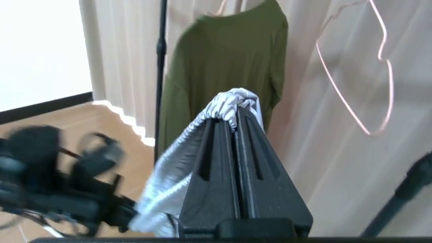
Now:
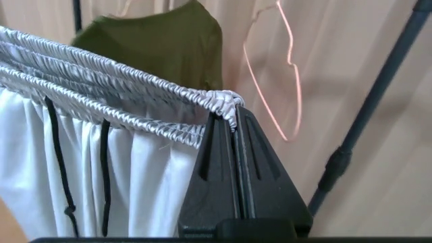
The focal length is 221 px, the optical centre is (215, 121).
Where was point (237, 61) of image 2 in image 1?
[307, 59]
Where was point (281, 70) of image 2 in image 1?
[356, 70]
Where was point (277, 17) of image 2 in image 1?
[359, 13]
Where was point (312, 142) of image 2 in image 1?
[385, 150]
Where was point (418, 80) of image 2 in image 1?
out of view
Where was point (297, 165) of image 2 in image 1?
[363, 172]
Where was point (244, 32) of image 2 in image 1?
[319, 30]
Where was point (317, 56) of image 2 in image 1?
[403, 55]
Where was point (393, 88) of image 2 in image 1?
out of view
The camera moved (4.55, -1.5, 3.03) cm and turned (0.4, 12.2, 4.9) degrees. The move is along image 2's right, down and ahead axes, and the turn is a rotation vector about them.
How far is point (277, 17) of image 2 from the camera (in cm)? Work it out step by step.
Match in image 1: (359, 13)
Lens distortion: small
With the camera's turn undone = (359, 13) rotated by (-0.4, -12.2, -4.9) degrees = (291, 17)
Disparity in x = 291 − 277 = 14 px
Pixels from centre = 291 − 215 = 76 px
Depth = (focal length × move right − pixels from centre × move ahead) ÷ disparity = (221 × 4.55 − 76 × 3.03) ÷ 14 = (1005.55 − 230.28) ÷ 14 = 775.27 ÷ 14 = 55.4 cm
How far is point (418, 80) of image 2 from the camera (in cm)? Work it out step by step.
Match in image 1: out of view, so can't triangulate
Estimated depth ≈ 50.9 cm
